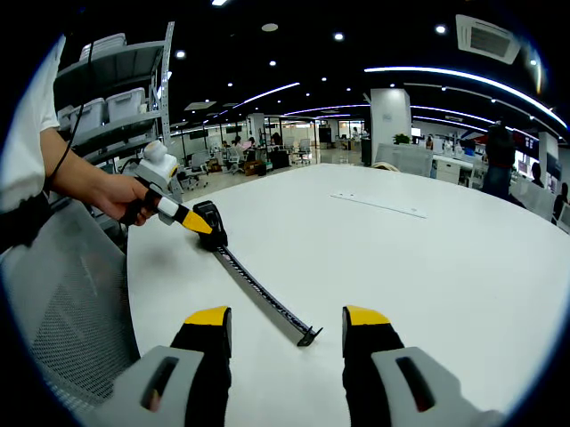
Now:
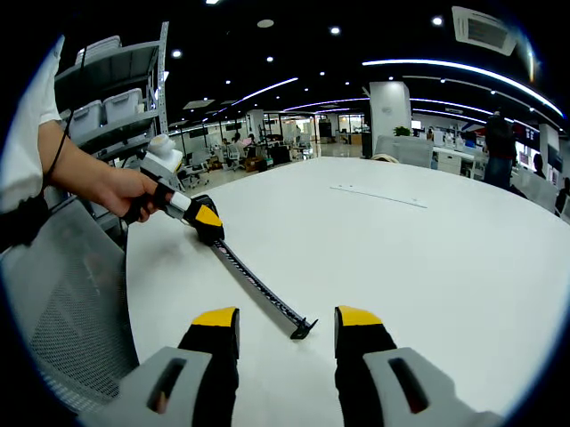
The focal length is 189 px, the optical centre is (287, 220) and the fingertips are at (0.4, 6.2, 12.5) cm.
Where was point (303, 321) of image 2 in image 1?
[309, 330]
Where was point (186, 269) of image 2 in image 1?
[188, 273]
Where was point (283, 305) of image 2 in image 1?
[289, 313]
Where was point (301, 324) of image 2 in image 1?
[307, 332]
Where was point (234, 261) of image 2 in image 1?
[238, 269]
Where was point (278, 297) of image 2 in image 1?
[283, 306]
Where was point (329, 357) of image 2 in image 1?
[334, 364]
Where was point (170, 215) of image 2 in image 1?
[162, 220]
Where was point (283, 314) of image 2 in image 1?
[289, 322]
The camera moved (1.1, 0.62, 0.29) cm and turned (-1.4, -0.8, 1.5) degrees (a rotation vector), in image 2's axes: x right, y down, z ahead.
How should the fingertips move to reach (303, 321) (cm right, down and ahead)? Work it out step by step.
In image 1: (309, 330)
Lens distortion: too large to triangulate
Depth ≈ 14.9 cm
Right of the camera ≈ 1.4 cm
Down from the camera ≈ 9.0 cm
Offset = (right, down, depth) - fingertips = (1.4, 9.0, 14.9) - (0.4, 6.2, 12.5) = (1.0, 2.8, 2.4) cm
Would closing now pinch that exact spot? no
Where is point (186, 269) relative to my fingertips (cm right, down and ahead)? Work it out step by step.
In image 1: (188, 273)
Lens distortion: too large to triangulate
Depth ≈ 27.0 cm
Right of the camera ≈ -16.6 cm
Down from the camera ≈ 8.0 cm
Offset = (right, down, depth) - fingertips = (-16.6, 8.0, 27.0) - (0.4, 6.2, 12.5) = (-17.0, 1.8, 14.5) cm
Would closing now pinch that exact spot? no
